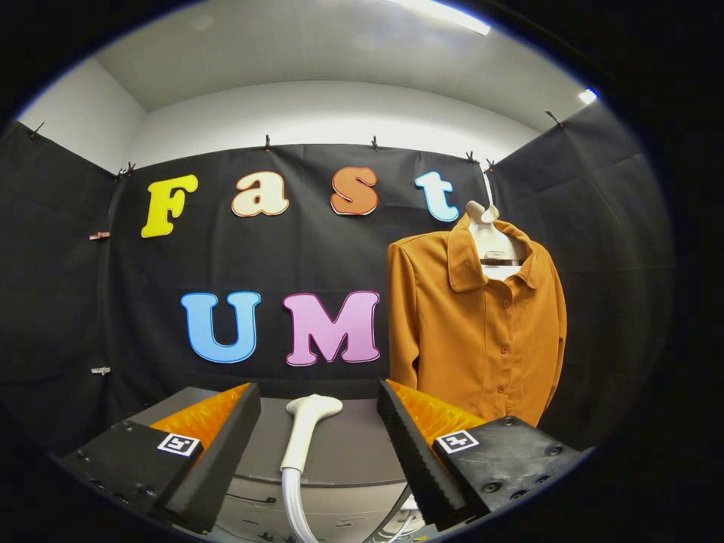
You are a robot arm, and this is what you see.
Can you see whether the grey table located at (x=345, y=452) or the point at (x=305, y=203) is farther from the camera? point at (x=305, y=203)
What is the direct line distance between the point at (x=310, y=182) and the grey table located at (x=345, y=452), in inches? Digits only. 40.7
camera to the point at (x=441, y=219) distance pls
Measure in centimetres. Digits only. 106.8
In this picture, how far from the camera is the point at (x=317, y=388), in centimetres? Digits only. 83.1
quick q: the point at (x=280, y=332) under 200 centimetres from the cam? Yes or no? yes
